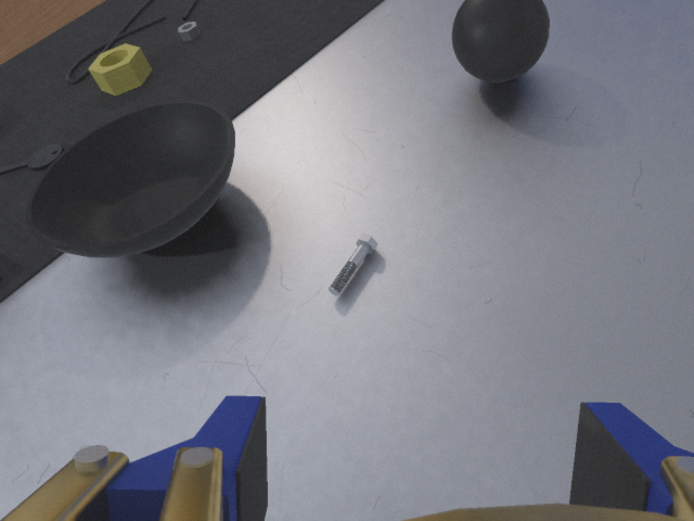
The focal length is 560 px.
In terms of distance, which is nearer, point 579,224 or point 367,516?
point 367,516

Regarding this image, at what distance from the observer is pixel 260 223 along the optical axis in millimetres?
311

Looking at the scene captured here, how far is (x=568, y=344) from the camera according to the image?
8.65 inches

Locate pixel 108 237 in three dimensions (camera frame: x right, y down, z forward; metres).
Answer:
(-0.138, -0.014, 0.326)

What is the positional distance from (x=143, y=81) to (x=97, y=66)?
0.120 feet

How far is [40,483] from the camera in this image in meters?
0.237

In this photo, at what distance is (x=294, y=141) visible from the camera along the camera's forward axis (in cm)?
35.3

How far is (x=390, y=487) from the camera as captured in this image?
201mm

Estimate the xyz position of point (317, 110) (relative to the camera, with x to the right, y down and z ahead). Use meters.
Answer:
(-0.020, -0.099, 0.370)

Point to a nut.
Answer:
(123, 72)

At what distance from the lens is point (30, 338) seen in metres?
0.296

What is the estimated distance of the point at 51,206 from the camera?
0.325m

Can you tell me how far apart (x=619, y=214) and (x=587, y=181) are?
0.026 metres

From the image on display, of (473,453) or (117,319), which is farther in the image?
(117,319)

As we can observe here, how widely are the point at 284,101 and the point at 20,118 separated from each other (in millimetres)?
242

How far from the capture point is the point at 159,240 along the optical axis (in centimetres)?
28.6

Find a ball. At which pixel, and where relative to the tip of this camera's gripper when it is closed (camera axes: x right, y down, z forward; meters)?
[500,37], offset (0.069, -0.157, 0.195)

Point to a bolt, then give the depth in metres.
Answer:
(352, 263), 0.265 metres

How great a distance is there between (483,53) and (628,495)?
0.272 m

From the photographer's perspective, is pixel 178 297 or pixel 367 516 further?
pixel 178 297
